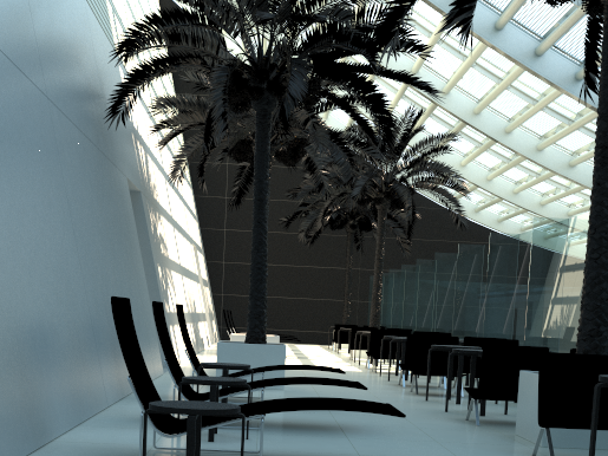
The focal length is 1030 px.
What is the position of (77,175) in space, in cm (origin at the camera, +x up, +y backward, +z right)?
(58, -1212, -260)

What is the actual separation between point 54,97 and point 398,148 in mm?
17566

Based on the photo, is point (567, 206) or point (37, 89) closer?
point (37, 89)

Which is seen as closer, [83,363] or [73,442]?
[73,442]

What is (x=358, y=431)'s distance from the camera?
32.0ft

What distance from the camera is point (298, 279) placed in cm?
4014

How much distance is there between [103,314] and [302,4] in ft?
20.0

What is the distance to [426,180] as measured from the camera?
1114 inches

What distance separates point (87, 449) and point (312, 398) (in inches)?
68.7

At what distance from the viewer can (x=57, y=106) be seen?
11.7 meters

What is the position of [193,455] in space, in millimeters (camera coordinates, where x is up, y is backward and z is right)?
(-1304, -5853, -646)

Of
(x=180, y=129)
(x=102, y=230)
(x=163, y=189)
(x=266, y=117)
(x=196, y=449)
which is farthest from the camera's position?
(x=163, y=189)

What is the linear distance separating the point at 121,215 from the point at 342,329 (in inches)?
635

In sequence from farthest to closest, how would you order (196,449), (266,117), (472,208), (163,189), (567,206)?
(472,208)
(567,206)
(163,189)
(266,117)
(196,449)

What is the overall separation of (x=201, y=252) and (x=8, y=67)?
28.4 m

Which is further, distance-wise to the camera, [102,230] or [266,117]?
[266,117]

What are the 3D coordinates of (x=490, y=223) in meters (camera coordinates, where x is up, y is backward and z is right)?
(0.10, -40.07, 7.09)

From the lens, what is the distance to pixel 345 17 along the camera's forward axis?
1406 centimetres

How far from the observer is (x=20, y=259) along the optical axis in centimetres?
827

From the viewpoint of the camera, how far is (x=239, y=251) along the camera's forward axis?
40162 millimetres

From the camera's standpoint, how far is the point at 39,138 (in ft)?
33.5

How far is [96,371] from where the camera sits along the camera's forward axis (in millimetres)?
10650

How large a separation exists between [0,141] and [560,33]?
46.4ft
